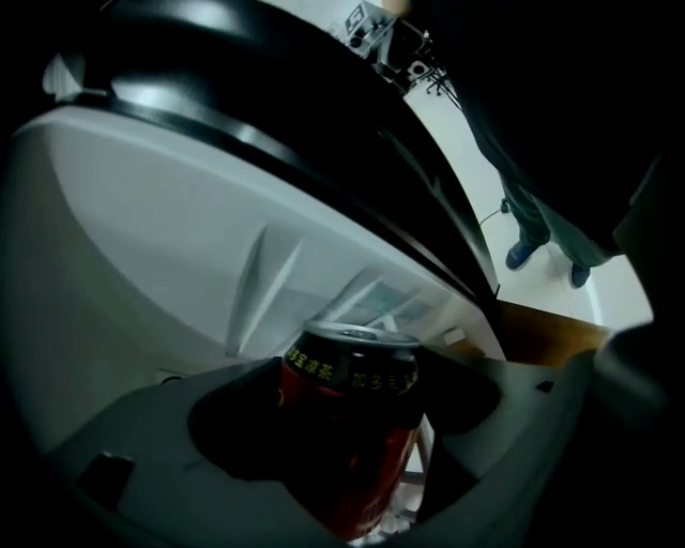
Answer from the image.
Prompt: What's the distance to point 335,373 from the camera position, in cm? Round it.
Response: 8 cm

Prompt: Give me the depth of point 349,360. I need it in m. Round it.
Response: 0.09 m

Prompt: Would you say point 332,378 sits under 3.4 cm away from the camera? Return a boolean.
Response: false

